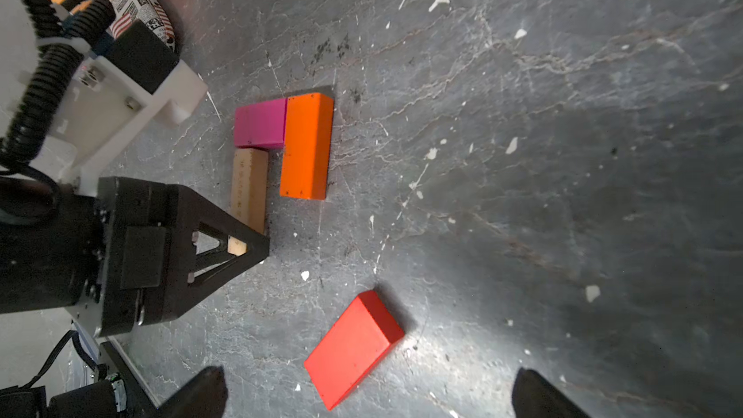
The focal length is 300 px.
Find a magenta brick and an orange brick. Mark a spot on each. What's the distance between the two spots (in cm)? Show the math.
Magenta brick: at (261, 118), depth ≈ 20.9 cm
Orange brick: at (311, 107), depth ≈ 18.1 cm
Offset in the image plane ≈ 4.1 cm
Depth offset = 20.9 - 18.1 = 2.8 cm
Distance = √(offset in the image plane² + depth offset²) = √(4.1² + 2.8²) = 5.0 cm
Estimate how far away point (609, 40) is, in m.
0.110
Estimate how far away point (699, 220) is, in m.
0.096
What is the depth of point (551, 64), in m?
0.121
